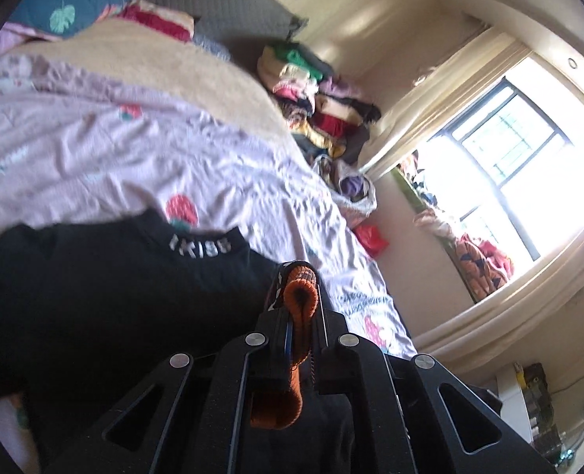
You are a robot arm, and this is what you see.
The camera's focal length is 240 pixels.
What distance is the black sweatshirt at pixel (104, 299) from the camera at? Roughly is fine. The depth is 16 centimeters.
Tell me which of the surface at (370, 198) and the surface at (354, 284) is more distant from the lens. That would be the surface at (370, 198).
